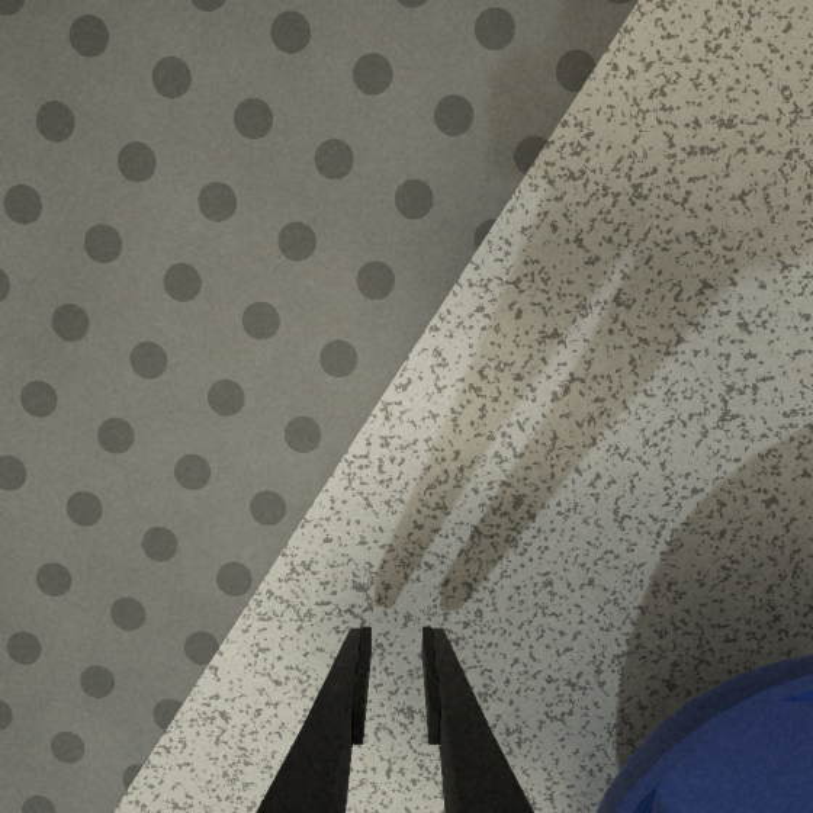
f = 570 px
The range from the camera to point column 227, row 582 is 13.8 centimeters.
To point straight at point column 227, row 582, the robot's hand shifts in its camera picture up.
The distance from the fingertips to point column 269, row 613 is 3.2 centimeters.
I need to move sideways to line up with point column 137, row 388, and the move is 6.1 centimeters to the left.
